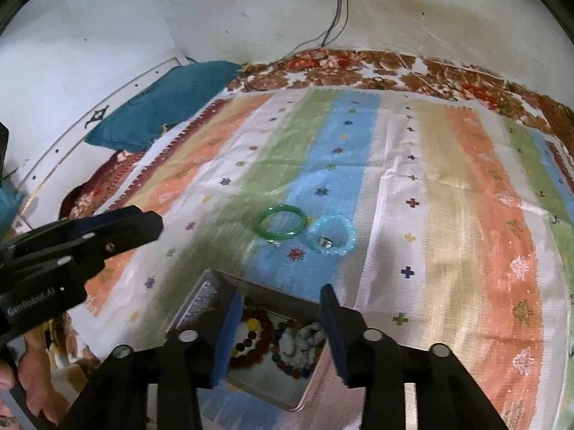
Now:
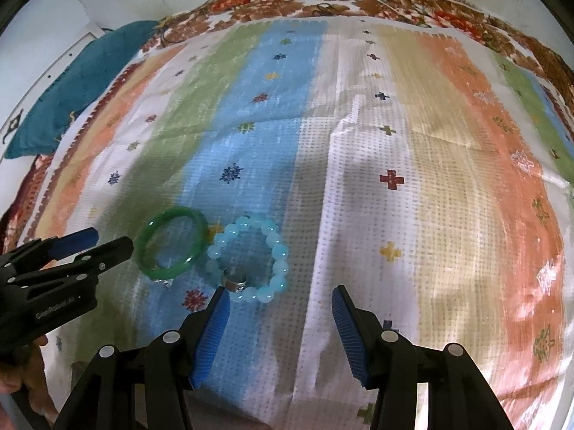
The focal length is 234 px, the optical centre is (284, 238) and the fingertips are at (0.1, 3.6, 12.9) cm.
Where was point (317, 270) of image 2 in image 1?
[371, 241]
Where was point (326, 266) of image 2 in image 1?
[376, 239]
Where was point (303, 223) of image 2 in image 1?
[364, 219]
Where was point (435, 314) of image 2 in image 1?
[435, 270]
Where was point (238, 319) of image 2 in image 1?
[324, 263]
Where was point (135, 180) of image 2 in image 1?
[247, 185]
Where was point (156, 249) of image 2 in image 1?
[268, 226]
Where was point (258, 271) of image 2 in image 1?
[338, 239]
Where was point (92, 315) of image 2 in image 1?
[199, 260]
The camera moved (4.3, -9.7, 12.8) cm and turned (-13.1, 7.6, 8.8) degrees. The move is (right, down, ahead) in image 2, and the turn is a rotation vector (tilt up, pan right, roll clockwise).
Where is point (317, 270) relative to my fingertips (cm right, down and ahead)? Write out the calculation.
In image 1: (371, 241)
Lens distortion: small
Without the rotation = (371, 241) rotated by (13.1, -7.6, -8.8) degrees = (334, 177)
Parallax in y = 177 - 270 = -93 px
Pixels from centre = 177 - 238 = -61 px
Depth = (focal length · move down - pixels from centre · move ahead) / parallax = (234 · (-9.7) - (-61) · 12.8) / (-93) = (-2269.8 - (-780.8)) / (-93) = -1489 / (-93) = 16.0 cm
Right of the camera = (x - centre x) · depth / focal length = (317 - 284) · 16.0 / 234 = 2.3 cm
Down from the camera = (y - centre y) · depth / focal length = (270 - 238) · 16.0 / 234 = 2.2 cm
Offset = (right, down, depth) - fingertips = (2.3, 2.2, 16.0) - (0.1, 3.6, 12.9) = (2.2, -1.4, 3.1) cm
Is that point where the fingertips would close? no
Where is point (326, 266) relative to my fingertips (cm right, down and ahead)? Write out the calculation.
In image 1: (376, 239)
Lens distortion: small
Without the rotation = (376, 239) rotated by (13.1, -7.6, -8.8) degrees = (339, 174)
Parallax in y = 174 - 266 = -92 px
Pixels from centre = 174 - 238 = -64 px
Depth = (focal length · move down - pixels from centre · move ahead) / parallax = (234 · (-9.7) - (-64) · 12.8) / (-92) = (-2269.8 - (-819.2)) / (-92) = -1450.6 / (-92) = 15.8 cm
Right of the camera = (x - centre x) · depth / focal length = (326 - 284) · 15.8 / 234 = 2.8 cm
Down from the camera = (y - centre y) · depth / focal length = (266 - 238) · 15.8 / 234 = 1.9 cm
Offset = (right, down, depth) - fingertips = (2.8, 1.9, 15.8) - (0.1, 3.6, 12.9) = (2.7, -1.7, 2.9) cm
Is that point where the fingertips would close? no
